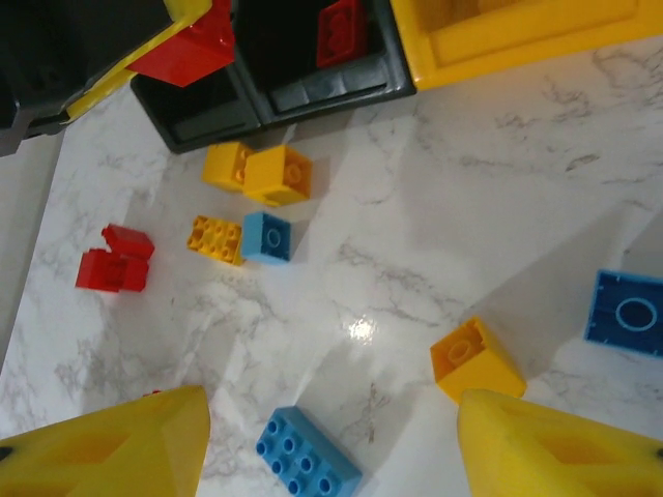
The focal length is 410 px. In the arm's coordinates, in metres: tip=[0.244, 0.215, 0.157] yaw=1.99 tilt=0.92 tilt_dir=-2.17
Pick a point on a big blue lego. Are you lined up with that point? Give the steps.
Big blue lego: pixel (627, 311)
Going straight down, the gripper lands at: (497, 394)
Error right in the picture ≈ 0.061 m
Error up in the picture ≈ 0.033 m
Picture right, in the arm's axes = (cos(yaw), sin(yaw)) = (cos(1.99), sin(1.99)) = (-0.407, 0.913)
Picture up, in the arm's axes = (-sin(yaw), cos(yaw)) = (-0.913, -0.407)
Move = error right × picture right + error up × picture up = 0.061 × (-0.407, 0.913) + 0.033 × (-0.913, -0.407) = (-0.055, 0.042) m
Target = tip + move = (0.244, 0.215) + (-0.055, 0.042) = (0.189, 0.257) m
Length of the move = √((-0.055)² + 0.042²) = 0.069 m
Lined up (within 0.02 m)? 0.069 ≥ 0.02, so no
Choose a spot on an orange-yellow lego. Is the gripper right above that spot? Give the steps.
Orange-yellow lego: pixel (477, 357)
Going straight down, the gripper lands at: (497, 394)
Error right in the picture ≈ 0.001 m
Error up in the picture ≈ 0.016 m
Picture right, in the arm's axes = (cos(yaw), sin(yaw)) = (cos(1.99), sin(1.99)) = (-0.407, 0.913)
Picture up, in the arm's axes = (-sin(yaw), cos(yaw)) = (-0.913, -0.407)
Move = error right × picture right + error up × picture up = 0.001 × (-0.407, 0.913) + 0.016 × (-0.913, -0.407) = (-0.015, -0.006) m
Target = tip + move = (0.244, 0.215) + (-0.015, -0.006) = (0.229, 0.209) m
Length of the move = √((-0.015)² + (-0.006)²) = 0.016 m
Lined up (within 0.02 m)? 0.016 < 0.02, so yes
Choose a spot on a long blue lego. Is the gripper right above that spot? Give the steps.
Long blue lego: pixel (308, 454)
Going straight down, the gripper lands at: (497, 394)
Error right in the picture ≈ -0.105 m
Error up in the picture ≈ -0.034 m
Picture right, in the arm's axes = (cos(yaw), sin(yaw)) = (cos(1.99), sin(1.99)) = (-0.407, 0.913)
Picture up, in the arm's axes = (-sin(yaw), cos(yaw)) = (-0.913, -0.407)
Move = error right × picture right + error up × picture up = -0.105 × (-0.407, 0.913) + (-0.034) × (-0.913, -0.407) = (0.074, -0.082) m
Target = tip + move = (0.244, 0.215) + (0.074, -0.082) = (0.318, 0.133) m
Length of the move = √(0.074² + (-0.082)²) = 0.110 m
Lined up (within 0.02 m)? 0.110 ≥ 0.02, so no
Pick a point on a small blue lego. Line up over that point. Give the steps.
Small blue lego: pixel (269, 236)
Going straight down, the gripper lands at: (497, 394)
Error right in the picture ≈ -0.143 m
Error up in the picture ≈ 0.107 m
Picture right, in the arm's axes = (cos(yaw), sin(yaw)) = (cos(1.99), sin(1.99)) = (-0.407, 0.913)
Picture up, in the arm's axes = (-sin(yaw), cos(yaw)) = (-0.913, -0.407)
Move = error right × picture right + error up × picture up = -0.143 × (-0.407, 0.913) + 0.107 × (-0.913, -0.407) = (-0.039, -0.174) m
Target = tip + move = (0.244, 0.215) + (-0.039, -0.174) = (0.205, 0.041) m
Length of the move = √((-0.039)² + (-0.174)²) = 0.178 m
Lined up before the move (within 0.02 m)? 0.178 ≥ 0.02, so no
